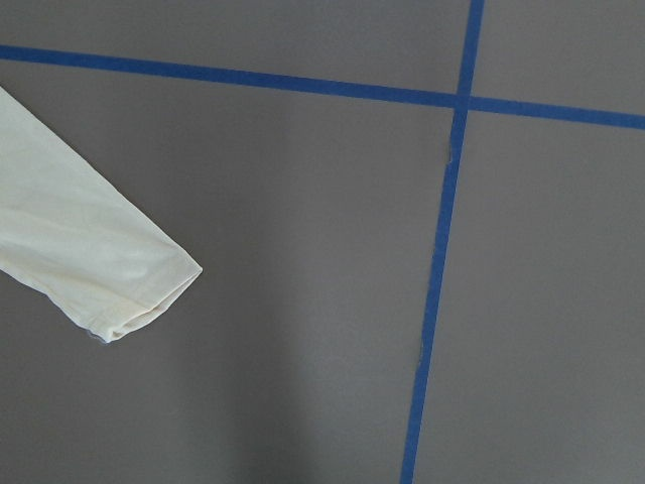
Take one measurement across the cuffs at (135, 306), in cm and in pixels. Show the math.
Physical size ~ 9.5 cm
Edges: (94, 334), (198, 266)
Size in pixels = sqrt((198 - 94)**2 + (334 - 266)**2) = 124 px
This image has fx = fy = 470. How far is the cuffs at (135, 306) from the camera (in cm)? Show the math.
Distance = focal length * physical size / size in pixels = 470 * 9.5 / 124 = 36.0 cm
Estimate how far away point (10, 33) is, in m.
0.338
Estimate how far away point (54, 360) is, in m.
0.369
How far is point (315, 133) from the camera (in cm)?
34.4
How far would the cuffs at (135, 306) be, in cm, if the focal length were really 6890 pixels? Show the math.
Distance = focal length * physical size / size in pixels = 6890 * 9.5 / 124 = 527.9 cm
